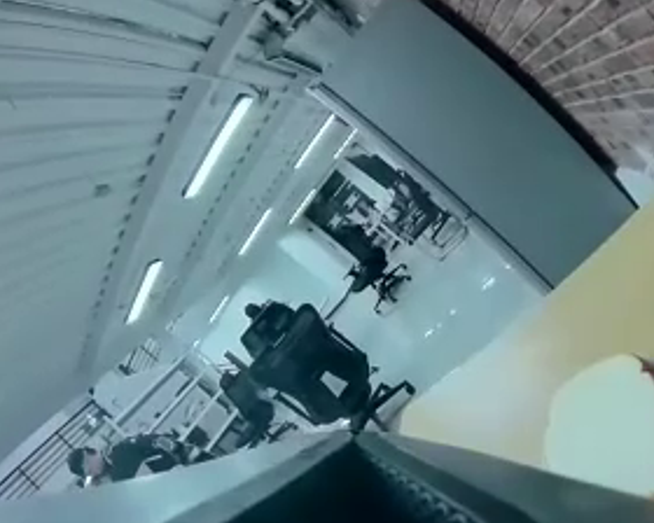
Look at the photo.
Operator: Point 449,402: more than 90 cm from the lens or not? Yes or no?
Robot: no
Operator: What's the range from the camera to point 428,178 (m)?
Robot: Close to 1.417 m.
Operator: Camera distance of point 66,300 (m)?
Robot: It's roughly 3.629 m from the lens.
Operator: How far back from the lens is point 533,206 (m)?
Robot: Somewhere near 1.334 m.
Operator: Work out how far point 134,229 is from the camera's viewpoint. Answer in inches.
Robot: I'd estimate 147.4 in.
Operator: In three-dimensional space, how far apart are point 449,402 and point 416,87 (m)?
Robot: It comes to 1.230 m.
